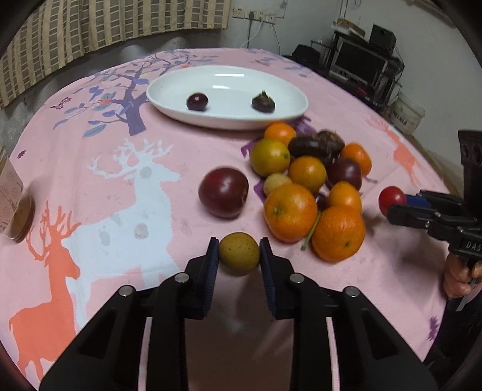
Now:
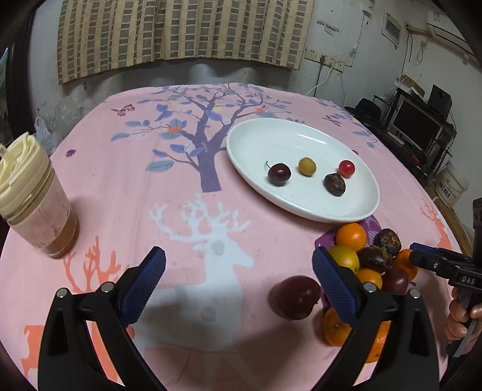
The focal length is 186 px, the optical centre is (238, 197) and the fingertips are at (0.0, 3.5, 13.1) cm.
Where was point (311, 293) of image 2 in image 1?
[234, 180]
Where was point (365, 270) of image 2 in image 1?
[300, 159]
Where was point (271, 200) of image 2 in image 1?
[191, 122]
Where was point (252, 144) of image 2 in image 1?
[172, 89]
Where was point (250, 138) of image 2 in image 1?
[170, 85]
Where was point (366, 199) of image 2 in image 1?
[295, 109]
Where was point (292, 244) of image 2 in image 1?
[217, 153]
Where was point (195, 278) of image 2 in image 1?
[127, 202]
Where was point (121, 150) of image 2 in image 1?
[62, 132]
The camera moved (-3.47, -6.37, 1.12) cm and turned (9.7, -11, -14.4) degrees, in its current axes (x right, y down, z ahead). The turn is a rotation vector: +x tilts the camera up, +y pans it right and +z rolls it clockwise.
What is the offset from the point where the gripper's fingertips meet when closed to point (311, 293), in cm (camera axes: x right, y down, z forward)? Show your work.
In image 1: (234, 180)
Lens distortion: too large to triangulate
Estimated depth ≈ 12.2 cm
Right of the camera ≈ 5.7 cm
Down from the camera ≈ 7.4 cm
From the fingertips = (right, down, depth) − fingertips = (5.7, 7.4, 12.2) − (0.0, 3.5, 13.1) = (5.7, 3.9, -0.9) cm
If I closed now, would that point be between the fingertips? no
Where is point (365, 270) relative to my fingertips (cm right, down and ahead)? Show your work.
In image 1: (300, 159)
Lens distortion: too large to triangulate
Estimated depth ≈ 14.2 cm
Right of the camera ≈ 12.7 cm
Down from the camera ≈ 7.2 cm
From the fingertips = (right, down, depth) − fingertips = (12.7, 7.2, 14.2) − (0.0, 3.5, 13.1) = (12.7, 3.7, 1.1) cm
If I closed now, would that point be between the fingertips? no
